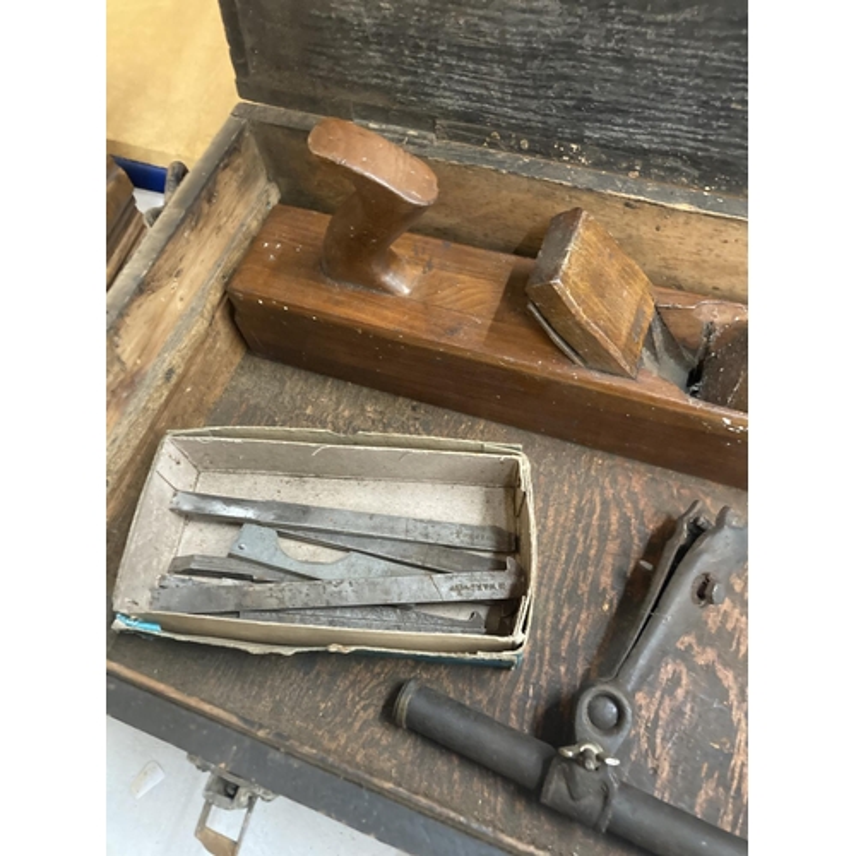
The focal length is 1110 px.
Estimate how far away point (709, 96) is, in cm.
42.7
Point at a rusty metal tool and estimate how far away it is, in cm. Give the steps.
Pixel: (344, 523)
Opposite edges: (173, 502), (512, 540)
Apparent span = sqrt((512 - 173)^2 + (540 - 502)^2) = 341 px
True span ≈ 14.9 cm
Depth = focal length * true span / apparent span = 1110 * 14.9 / 341 = 48.5 cm
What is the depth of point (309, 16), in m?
0.456
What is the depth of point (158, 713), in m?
0.443
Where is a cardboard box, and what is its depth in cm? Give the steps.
Pixel: (326, 487)
Opposite edges: (130, 531), (531, 517)
Apparent span = sqrt((531 - 130)^2 + (531 - 517)^2) = 401 px
True span ≈ 17.8 cm
Depth = focal length * true span / apparent span = 1110 * 17.8 / 401 = 49.3 cm
